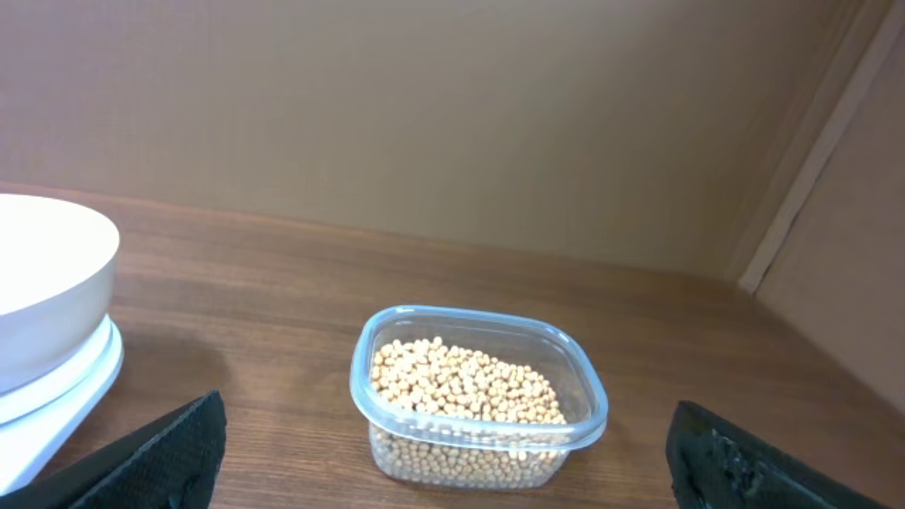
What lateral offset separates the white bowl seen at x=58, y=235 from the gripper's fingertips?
Estimate: 0.279 meters to the left.
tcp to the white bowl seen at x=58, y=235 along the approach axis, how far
Close to 0.225 meters.
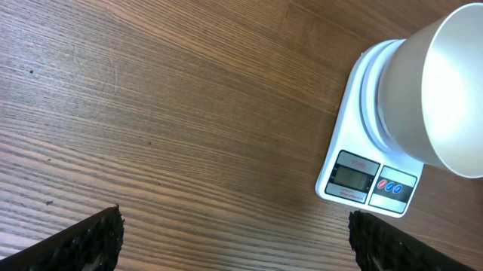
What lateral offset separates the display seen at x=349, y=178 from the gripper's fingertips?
Estimate: 0.129 meters to the right.
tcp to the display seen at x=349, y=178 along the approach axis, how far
Close to 0.170 meters.
